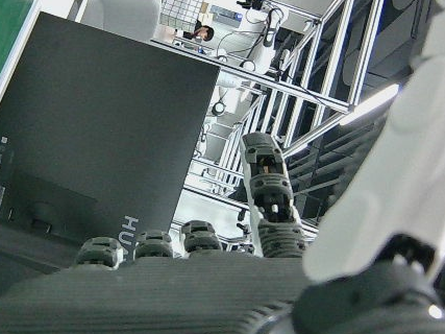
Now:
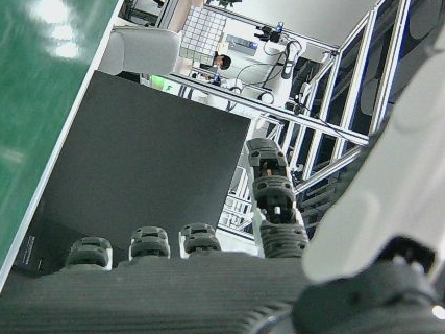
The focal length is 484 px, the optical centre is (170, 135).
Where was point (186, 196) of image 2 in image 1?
[155, 145]
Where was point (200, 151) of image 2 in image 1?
[170, 100]
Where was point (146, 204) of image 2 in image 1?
[116, 153]
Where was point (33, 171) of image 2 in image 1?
out of view
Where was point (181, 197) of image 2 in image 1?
[151, 146]
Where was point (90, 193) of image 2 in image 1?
[59, 143]
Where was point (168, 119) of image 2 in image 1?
[137, 68]
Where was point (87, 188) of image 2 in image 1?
[56, 138]
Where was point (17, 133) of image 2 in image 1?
out of view
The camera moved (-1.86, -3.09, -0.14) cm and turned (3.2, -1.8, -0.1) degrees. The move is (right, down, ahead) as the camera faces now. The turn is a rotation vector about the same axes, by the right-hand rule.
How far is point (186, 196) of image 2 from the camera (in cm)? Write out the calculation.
Same point in image 1: (155, 145)
Lens distortion: small
Corrected for the turn = (155, 145) rotated by (-3.2, 1.8, 0.1) degrees = (170, 172)
Shift in y = 172 - 196 = -24 px
Pixels from centre = 172 - 135 = 37 px
Depth = (focal length × move down - pixels from centre × move ahead) / shift = (484 × (-3.09) - 37 × (-0.14)) / (-24) = (-1495.56 - (-5.18)) / (-24) = -1490.38 / (-24) = 62.1 cm
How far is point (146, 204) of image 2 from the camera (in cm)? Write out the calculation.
Same point in image 1: (116, 153)
Lens distortion: small
Corrected for the turn = (116, 153) rotated by (-3.2, 1.8, 0.1) degrees = (131, 180)
Shift in y = 180 - 204 = -24 px
Pixels from centre = 180 - 135 = 45 px
Depth = (focal length × move down - pixels from centre × move ahead) / shift = (484 × (-3.09) - 45 × (-0.14)) / (-24) = (-1495.56 - (-6.3)) / (-24) = -1489.26 / (-24) = 62.1 cm
